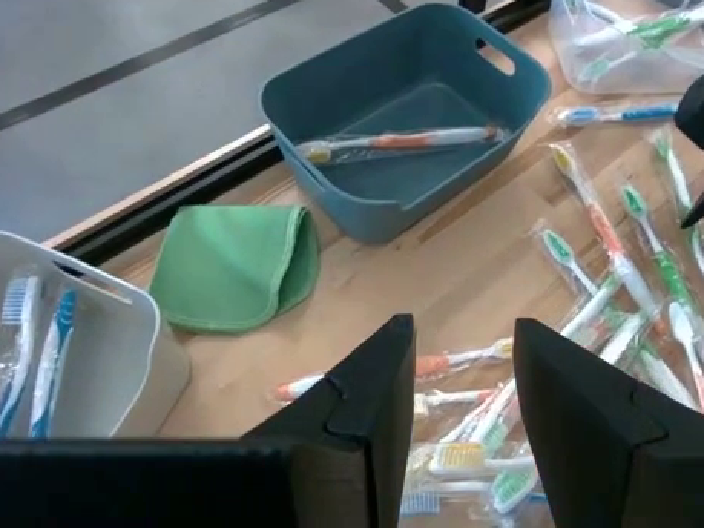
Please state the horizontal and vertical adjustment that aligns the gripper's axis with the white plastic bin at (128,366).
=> left 20.0 centimeters, down 12.3 centimeters
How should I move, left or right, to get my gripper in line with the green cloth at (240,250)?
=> left
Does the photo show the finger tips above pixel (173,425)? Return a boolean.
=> true
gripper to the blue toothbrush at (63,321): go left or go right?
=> left
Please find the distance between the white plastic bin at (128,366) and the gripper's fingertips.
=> approx. 29.8 centimeters
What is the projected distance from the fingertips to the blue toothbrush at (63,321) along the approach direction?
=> approx. 17.5 centimeters
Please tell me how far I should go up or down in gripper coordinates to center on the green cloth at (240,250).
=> down 6.4 centimeters
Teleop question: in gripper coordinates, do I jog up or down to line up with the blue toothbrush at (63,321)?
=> down
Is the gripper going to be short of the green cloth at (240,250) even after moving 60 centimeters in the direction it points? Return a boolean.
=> false
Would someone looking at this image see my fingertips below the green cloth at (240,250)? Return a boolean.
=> true
